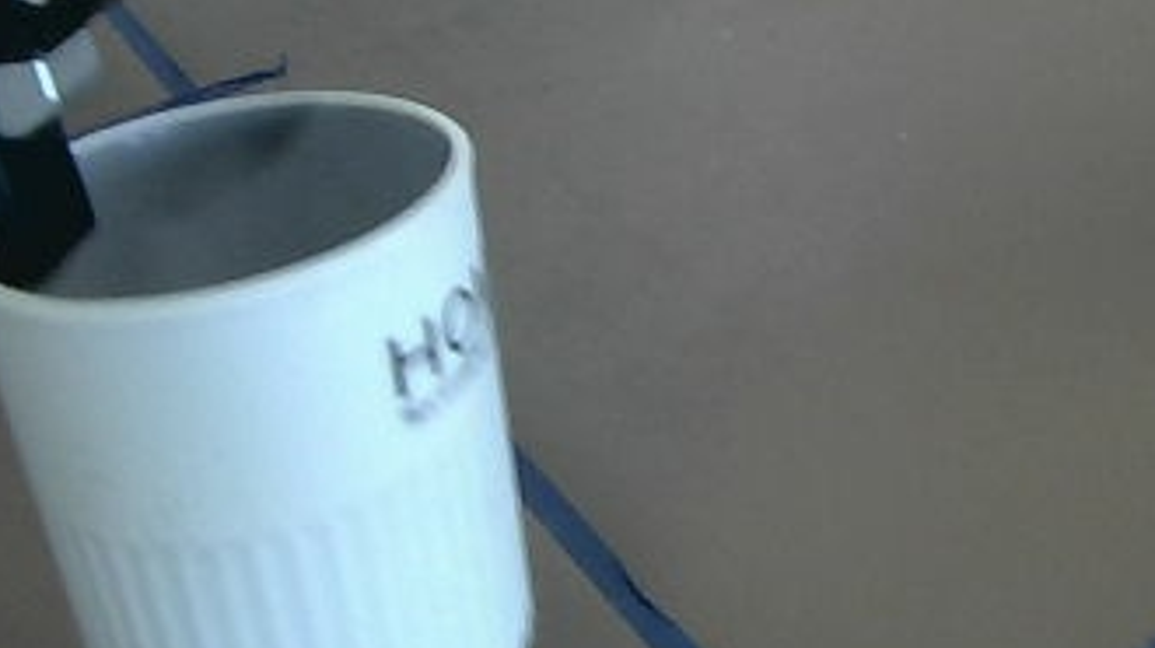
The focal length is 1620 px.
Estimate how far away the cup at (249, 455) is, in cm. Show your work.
Actual span: about 8.6 cm
Opposite edges: (44, 527), (497, 369)
Span in the image = sqrt((497 - 44)^2 + (527 - 369)^2) = 480 px
Distance = focal length * actual span / span in the image = 1620 * 8.6 / 480 = 29.0 cm
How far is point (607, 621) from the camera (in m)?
0.421
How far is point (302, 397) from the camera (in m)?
0.281
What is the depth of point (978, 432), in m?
0.476
